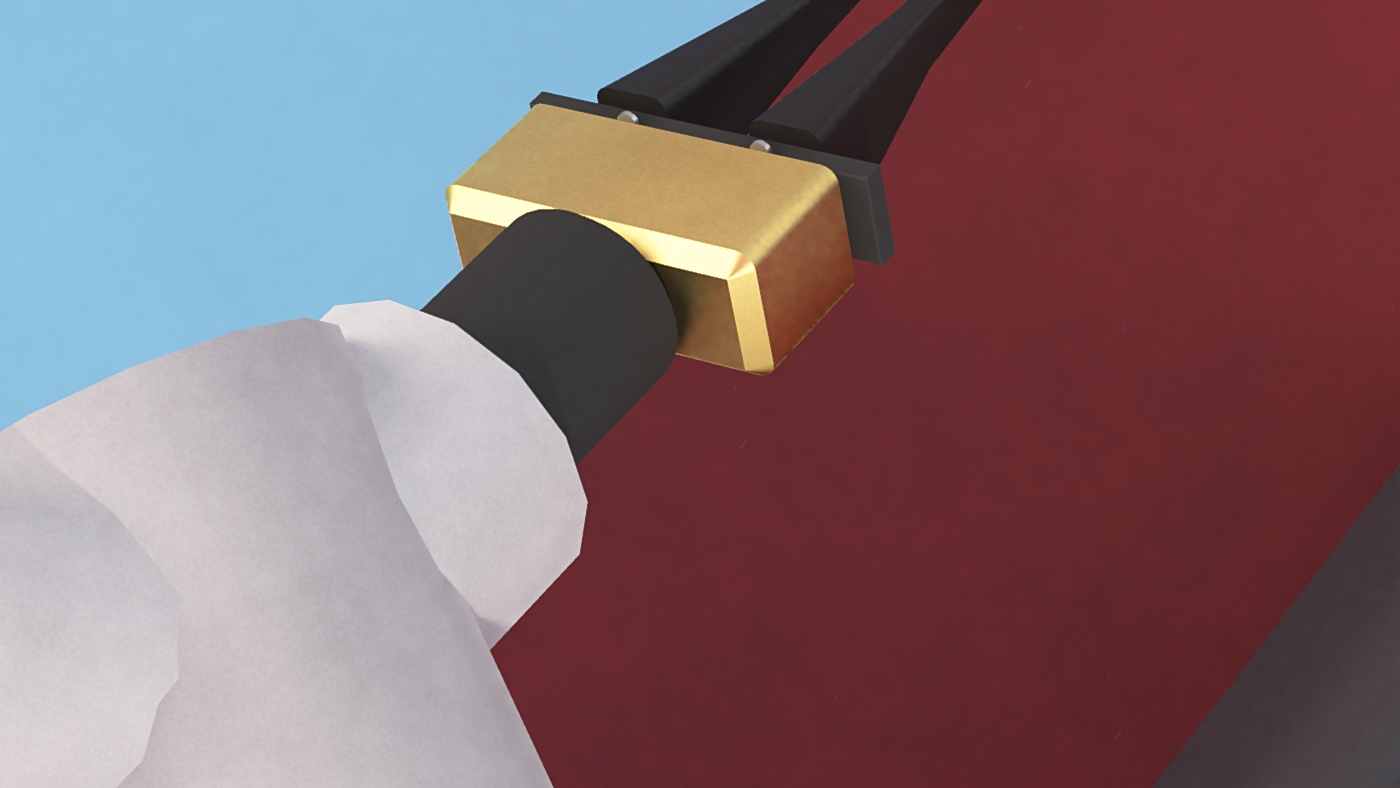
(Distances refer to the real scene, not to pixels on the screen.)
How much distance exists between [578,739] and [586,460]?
144 mm

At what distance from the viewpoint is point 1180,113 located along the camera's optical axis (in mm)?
2160

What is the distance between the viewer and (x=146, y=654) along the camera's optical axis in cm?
72.5

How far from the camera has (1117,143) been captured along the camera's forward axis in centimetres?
215.7

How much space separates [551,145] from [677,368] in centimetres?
127.2

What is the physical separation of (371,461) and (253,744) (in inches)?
2.43

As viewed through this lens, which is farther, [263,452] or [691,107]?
[691,107]

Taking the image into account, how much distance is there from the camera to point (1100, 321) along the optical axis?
7.029 ft

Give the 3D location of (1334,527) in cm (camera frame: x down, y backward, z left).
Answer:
(6.9, -212.5, -32.7)

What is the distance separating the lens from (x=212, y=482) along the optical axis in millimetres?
736

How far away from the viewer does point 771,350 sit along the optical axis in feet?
2.75

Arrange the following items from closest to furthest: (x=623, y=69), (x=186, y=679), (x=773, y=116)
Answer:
(x=186, y=679), (x=773, y=116), (x=623, y=69)

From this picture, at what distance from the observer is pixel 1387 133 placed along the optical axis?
215.7cm

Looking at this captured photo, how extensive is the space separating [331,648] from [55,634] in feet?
0.16

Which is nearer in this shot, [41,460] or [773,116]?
[41,460]

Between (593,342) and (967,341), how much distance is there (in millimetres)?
1332

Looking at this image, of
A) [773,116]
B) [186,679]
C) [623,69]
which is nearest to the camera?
[186,679]

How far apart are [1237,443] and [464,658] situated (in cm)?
141.5

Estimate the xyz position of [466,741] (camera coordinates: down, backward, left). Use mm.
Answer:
(63, -744, 42)

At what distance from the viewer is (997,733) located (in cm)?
210.9

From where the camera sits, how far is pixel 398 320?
2.602ft

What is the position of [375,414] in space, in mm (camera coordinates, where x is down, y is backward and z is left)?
(4, -773, 61)

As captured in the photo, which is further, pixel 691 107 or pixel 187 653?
pixel 691 107
